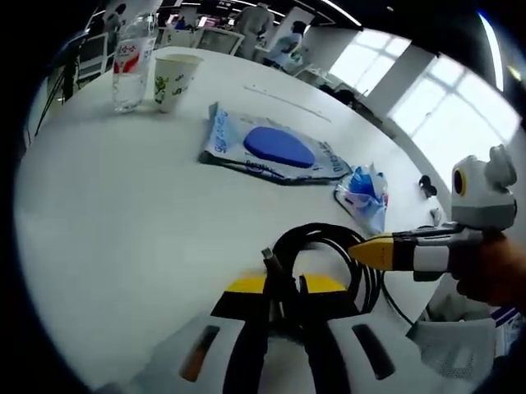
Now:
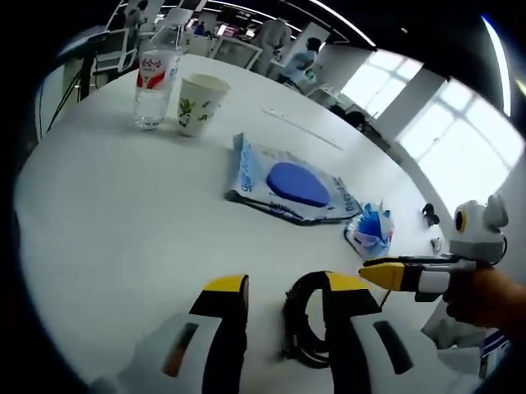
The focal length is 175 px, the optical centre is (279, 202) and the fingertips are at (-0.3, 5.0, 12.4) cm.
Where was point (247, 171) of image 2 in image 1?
[222, 135]
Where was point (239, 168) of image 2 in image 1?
[212, 132]
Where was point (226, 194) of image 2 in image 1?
[200, 156]
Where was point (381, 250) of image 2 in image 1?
[376, 210]
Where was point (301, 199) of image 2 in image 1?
[282, 160]
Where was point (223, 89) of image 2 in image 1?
[196, 61]
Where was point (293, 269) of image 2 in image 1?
[275, 228]
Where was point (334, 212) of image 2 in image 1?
[320, 172]
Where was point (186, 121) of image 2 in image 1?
[162, 97]
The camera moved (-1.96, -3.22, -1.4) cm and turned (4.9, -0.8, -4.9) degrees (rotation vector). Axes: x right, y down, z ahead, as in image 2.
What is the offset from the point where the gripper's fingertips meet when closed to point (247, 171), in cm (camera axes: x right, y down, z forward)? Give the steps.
In image 1: (222, 135)
Lens distortion: too large to triangulate
Estimated depth ~ 22.2 cm
Right of the camera ~ -4.2 cm
Down from the camera ~ -4.1 cm
From the fingertips = (right, down, depth) - fingertips = (-4.2, -4.1, 22.2) - (-0.3, 5.0, 12.4) = (-3.9, -9.1, 9.8) cm
Between the fingers? no
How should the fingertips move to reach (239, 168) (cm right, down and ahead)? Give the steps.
In image 1: (212, 132)
Lens distortion: too large to triangulate
Estimated depth ~ 20.8 cm
Right of the camera ~ -5.0 cm
Down from the camera ~ -4.2 cm
From the fingertips = (right, down, depth) - fingertips = (-5.0, -4.2, 20.8) - (-0.3, 5.0, 12.4) = (-4.7, -9.2, 8.4) cm
Between the fingers? no
